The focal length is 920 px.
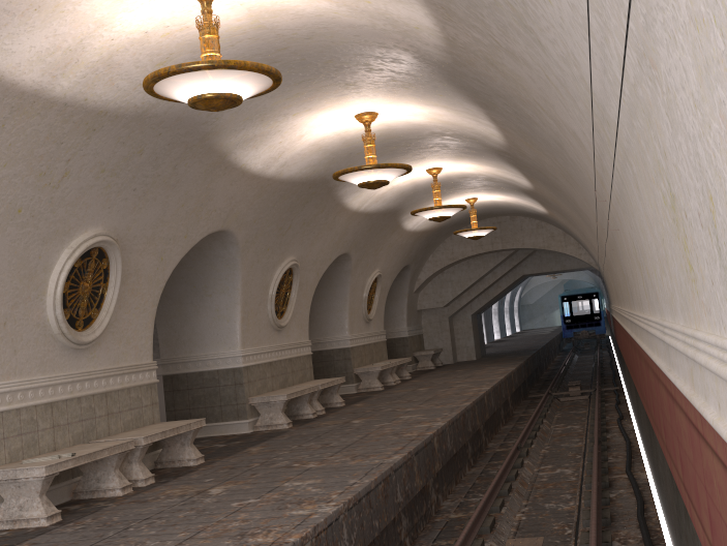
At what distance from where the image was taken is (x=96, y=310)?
32.5 feet

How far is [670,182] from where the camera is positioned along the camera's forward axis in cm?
252

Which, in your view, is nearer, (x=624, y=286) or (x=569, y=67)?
(x=569, y=67)

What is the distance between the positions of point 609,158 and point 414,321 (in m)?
21.9

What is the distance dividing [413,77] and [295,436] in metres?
5.39

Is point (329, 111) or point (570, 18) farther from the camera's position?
point (329, 111)

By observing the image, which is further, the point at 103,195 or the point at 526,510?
the point at 526,510

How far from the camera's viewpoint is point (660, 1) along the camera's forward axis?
173 cm

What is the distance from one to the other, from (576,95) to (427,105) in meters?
6.42

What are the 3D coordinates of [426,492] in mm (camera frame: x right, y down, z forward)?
(761, 2636, 11047)

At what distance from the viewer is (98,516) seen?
806 centimetres

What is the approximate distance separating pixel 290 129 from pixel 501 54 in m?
5.42

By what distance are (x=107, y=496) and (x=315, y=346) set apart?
35.5ft

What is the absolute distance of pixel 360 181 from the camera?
11.3m

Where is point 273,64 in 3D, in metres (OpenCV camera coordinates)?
(-0.88, -2.04, 8.98)

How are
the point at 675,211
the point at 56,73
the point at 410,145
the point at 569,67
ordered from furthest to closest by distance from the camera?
the point at 410,145 > the point at 56,73 > the point at 569,67 > the point at 675,211

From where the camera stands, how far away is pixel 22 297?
28.4 ft

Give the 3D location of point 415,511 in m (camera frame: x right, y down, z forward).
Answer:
(0.58, 2.67, 10.34)

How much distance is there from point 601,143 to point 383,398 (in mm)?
12854

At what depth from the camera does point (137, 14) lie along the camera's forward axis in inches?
280

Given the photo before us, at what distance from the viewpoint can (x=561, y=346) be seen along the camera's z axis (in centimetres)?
4828

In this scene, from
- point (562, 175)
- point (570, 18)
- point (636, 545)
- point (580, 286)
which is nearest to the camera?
point (570, 18)

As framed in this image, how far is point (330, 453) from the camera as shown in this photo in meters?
10.3
